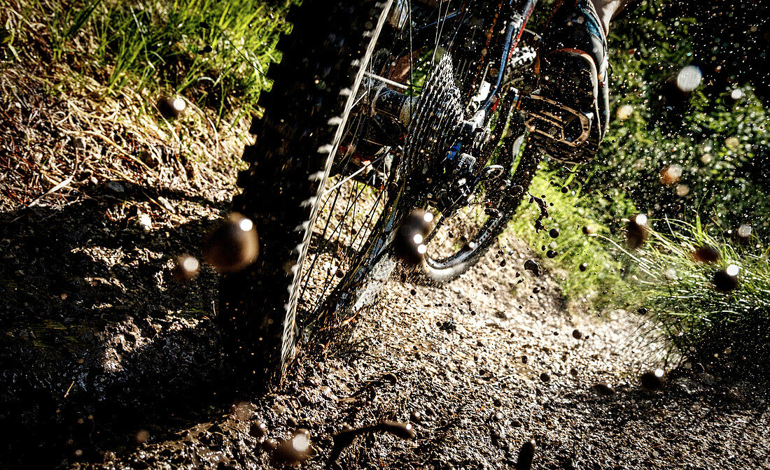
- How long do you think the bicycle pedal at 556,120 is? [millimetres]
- My estimate is 100 millimetres.
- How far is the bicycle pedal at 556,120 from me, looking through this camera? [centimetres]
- Close to 66.8 centimetres.
